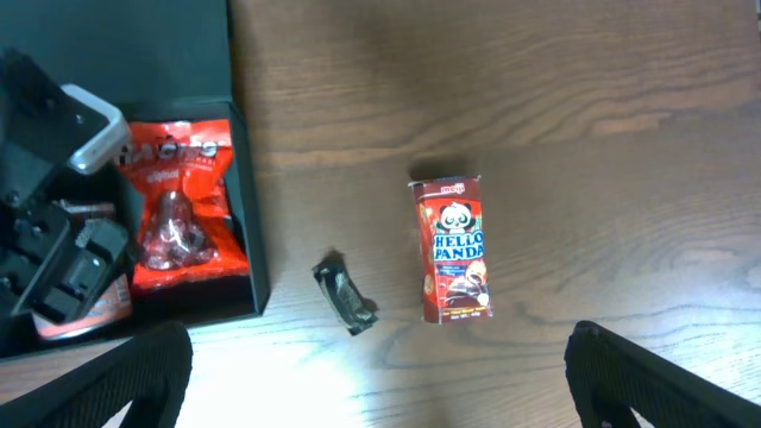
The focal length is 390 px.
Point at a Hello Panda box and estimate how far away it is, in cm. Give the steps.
Pixel: (447, 196)
Opposite edges: (444, 178), (459, 319)
Span in the image = sqrt((459 - 444)^2 + (319 - 178)^2) = 142 px
Actual span ≈ 14.1 cm
Distance from the camera = focal length * actual span / span in the image = 390 * 14.1 / 142 = 38.7 cm
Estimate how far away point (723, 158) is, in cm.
49.6
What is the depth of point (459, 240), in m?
0.380
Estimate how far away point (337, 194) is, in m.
0.408
